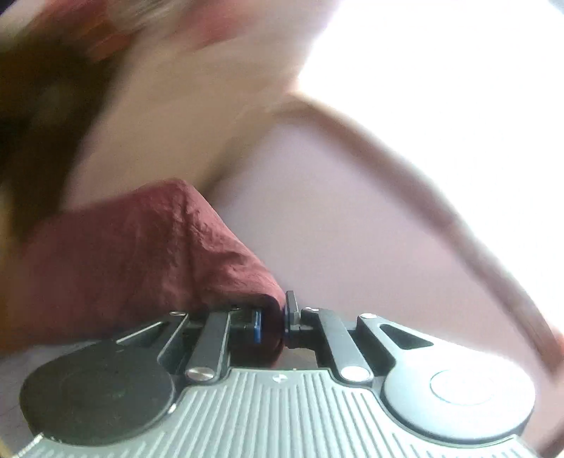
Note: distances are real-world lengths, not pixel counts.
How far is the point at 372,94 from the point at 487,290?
1.703 feet

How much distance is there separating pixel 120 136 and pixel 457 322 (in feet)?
2.528

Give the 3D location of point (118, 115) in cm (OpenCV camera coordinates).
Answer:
(-24.4, -18.4, 31.2)

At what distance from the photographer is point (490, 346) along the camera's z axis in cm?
46.8

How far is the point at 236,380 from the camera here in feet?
0.199

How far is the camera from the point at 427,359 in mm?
61

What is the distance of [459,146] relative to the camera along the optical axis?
45.8 centimetres

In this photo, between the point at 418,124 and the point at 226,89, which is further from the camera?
the point at 418,124

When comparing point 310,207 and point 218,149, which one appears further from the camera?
point 310,207

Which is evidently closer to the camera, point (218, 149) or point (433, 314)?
point (218, 149)

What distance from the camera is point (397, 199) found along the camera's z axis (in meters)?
0.506

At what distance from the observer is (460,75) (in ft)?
1.390

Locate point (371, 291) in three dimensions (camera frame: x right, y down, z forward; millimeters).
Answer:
(203, 119, 550)

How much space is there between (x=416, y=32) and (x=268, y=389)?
72.6 cm

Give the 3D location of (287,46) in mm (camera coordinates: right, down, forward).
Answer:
(12, -293, 328)

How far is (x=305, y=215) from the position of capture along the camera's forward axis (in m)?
0.571

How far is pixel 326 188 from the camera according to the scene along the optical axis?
1.798 feet

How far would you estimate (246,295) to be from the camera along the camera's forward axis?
116 mm

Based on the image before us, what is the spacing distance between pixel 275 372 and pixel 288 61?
41.9 cm

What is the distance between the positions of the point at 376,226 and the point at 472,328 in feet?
1.186

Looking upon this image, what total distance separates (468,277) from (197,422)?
620 millimetres
